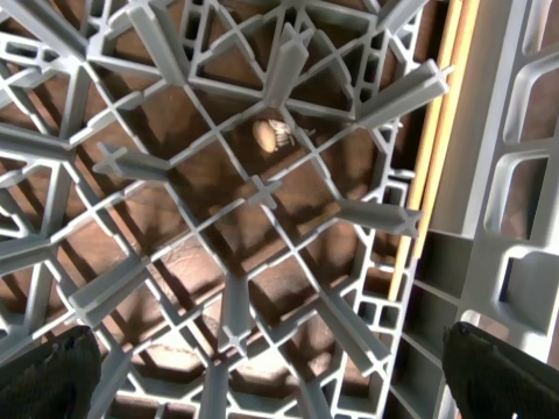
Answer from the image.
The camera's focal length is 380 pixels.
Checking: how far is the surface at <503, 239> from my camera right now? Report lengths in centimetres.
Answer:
16.1
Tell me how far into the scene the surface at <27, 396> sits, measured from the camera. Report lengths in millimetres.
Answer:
71
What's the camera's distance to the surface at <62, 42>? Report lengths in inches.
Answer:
6.7
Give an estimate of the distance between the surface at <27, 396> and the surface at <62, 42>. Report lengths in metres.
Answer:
0.159
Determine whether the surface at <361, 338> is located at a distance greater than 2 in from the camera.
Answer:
Yes.
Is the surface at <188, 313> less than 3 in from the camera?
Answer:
No.
